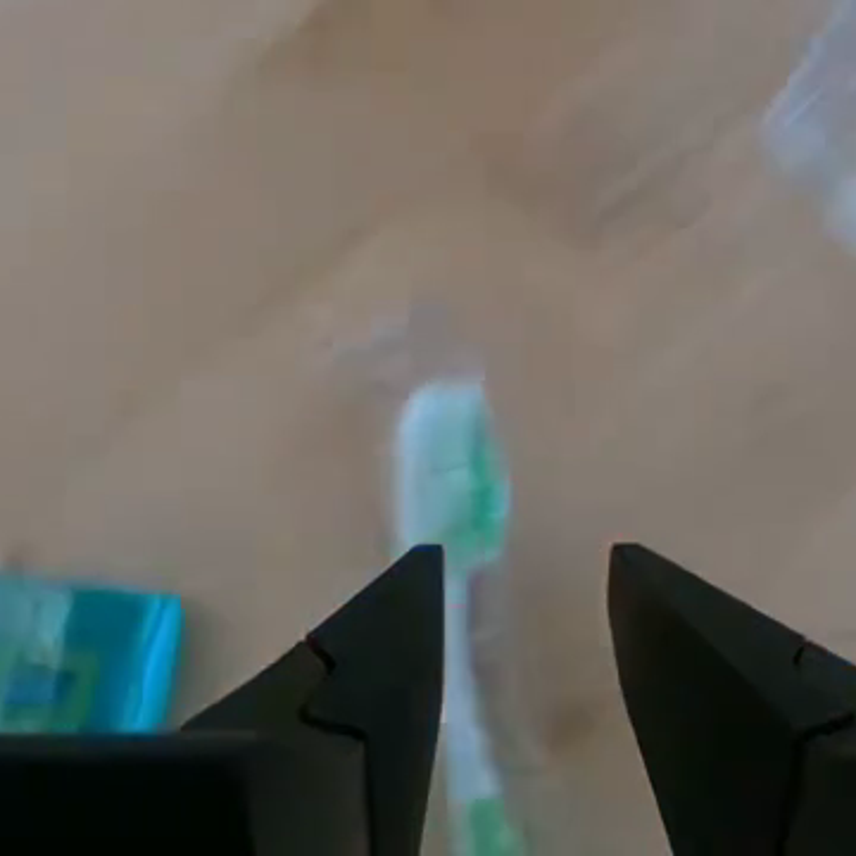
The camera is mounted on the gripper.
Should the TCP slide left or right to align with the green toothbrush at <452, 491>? For the green toothbrush at <452, 491>, it's left.
